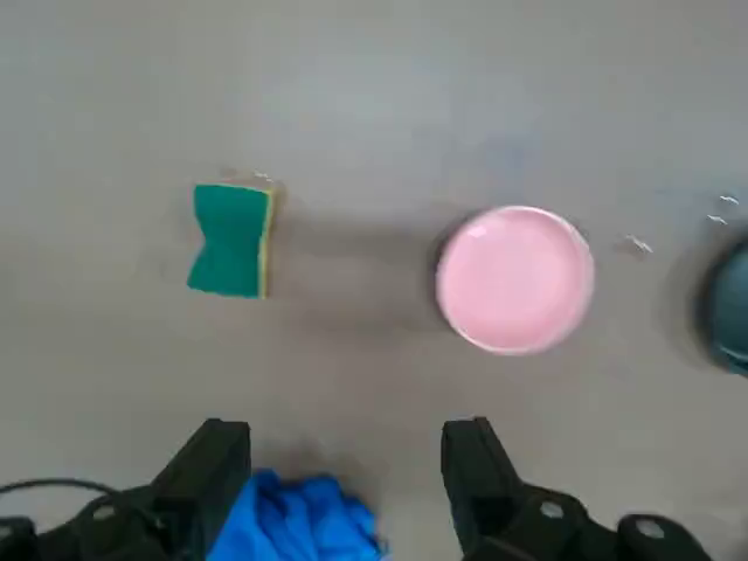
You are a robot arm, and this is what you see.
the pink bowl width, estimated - 14.3cm
